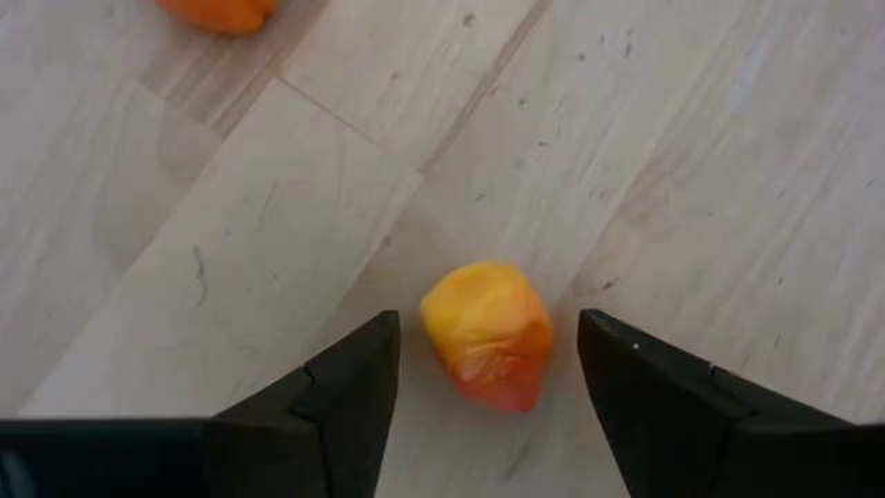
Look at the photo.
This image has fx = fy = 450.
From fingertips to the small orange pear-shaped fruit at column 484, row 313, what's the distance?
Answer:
0.7 inches
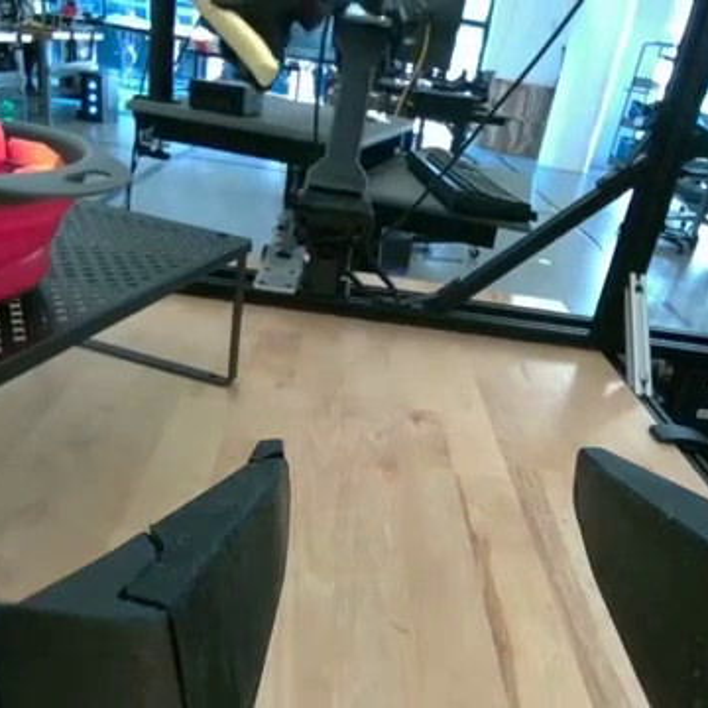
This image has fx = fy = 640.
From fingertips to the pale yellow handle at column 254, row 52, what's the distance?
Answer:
15.8 inches
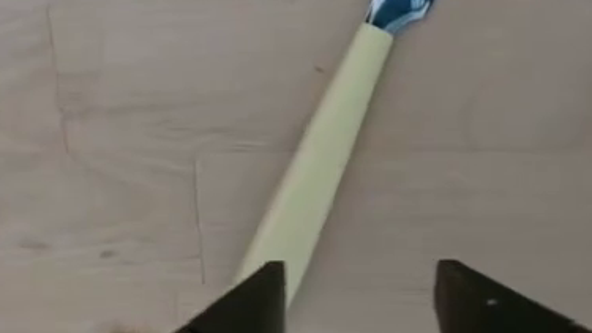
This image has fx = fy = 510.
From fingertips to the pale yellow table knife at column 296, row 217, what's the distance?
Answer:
2.4 inches
